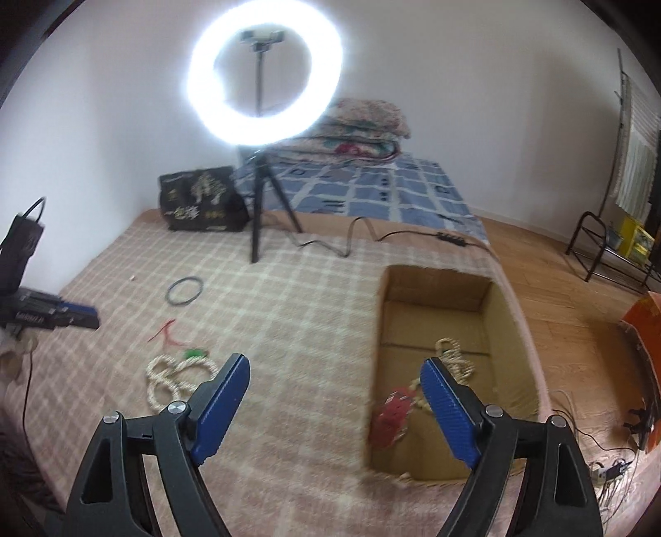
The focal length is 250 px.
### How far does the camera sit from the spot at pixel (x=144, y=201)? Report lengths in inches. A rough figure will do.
24 inches

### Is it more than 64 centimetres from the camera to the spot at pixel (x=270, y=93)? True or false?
True

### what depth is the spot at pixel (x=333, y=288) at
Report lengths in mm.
391 millimetres

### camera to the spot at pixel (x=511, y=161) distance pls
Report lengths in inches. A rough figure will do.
47 inches

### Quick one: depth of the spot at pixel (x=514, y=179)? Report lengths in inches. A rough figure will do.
49 inches

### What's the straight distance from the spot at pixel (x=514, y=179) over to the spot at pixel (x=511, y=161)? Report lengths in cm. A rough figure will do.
13 centimetres

